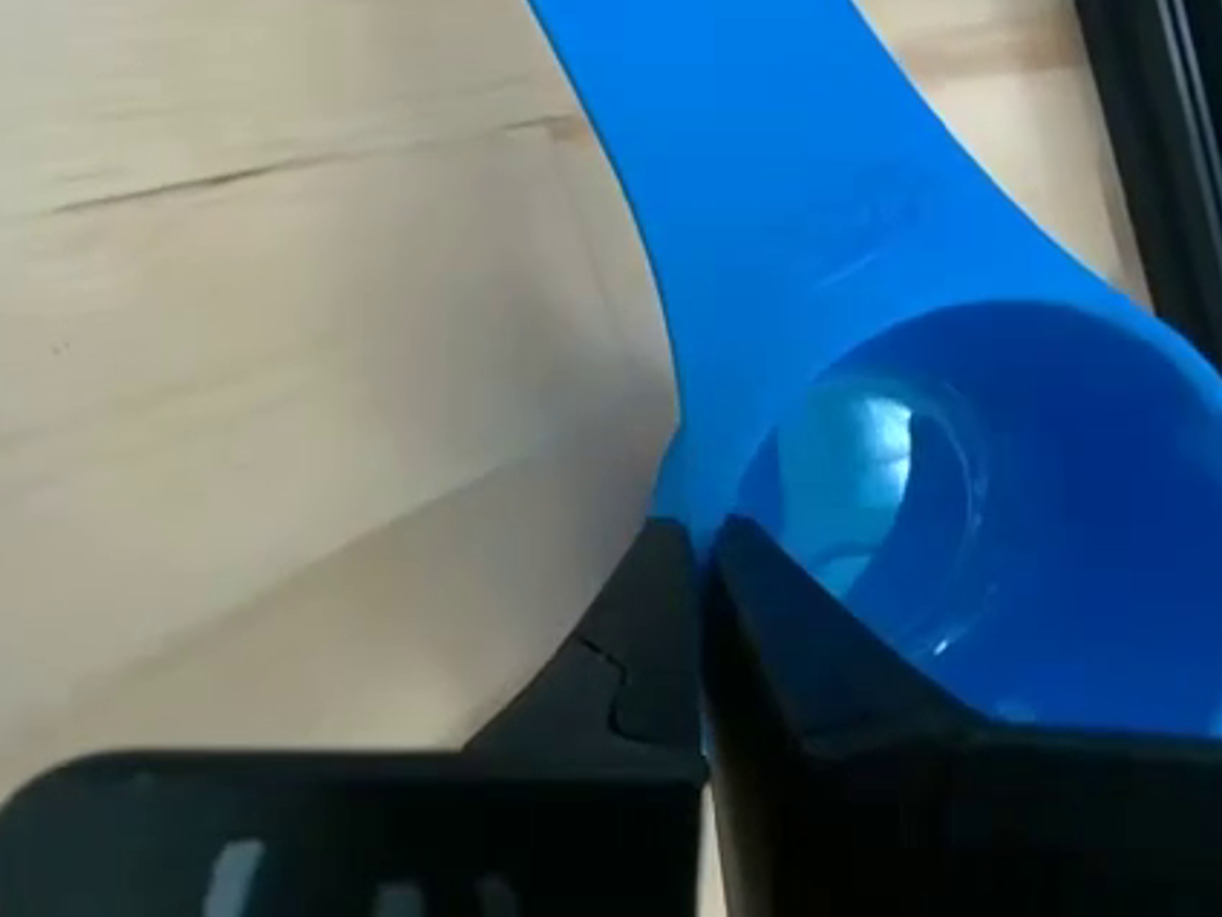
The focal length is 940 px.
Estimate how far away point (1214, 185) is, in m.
0.270
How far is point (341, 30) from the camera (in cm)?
11.9
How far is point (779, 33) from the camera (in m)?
0.101
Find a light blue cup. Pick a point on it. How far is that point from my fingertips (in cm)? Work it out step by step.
Where the fingertips would meet: pixel (678, 567), depth ≈ 10.9 cm
Light blue cup: pixel (984, 442), depth ≈ 13.5 cm
Ahead = object depth - fingertip depth = 13.5 - 10.9 = 2.6 cm
Right of the fingertips ≈ 4.7 cm
Down from the fingertips ≈ -1.3 cm
Distance = √(ahead² + right² + down²) = √(2.6² + 4.7² + (-1.3)²) = 5.5 cm
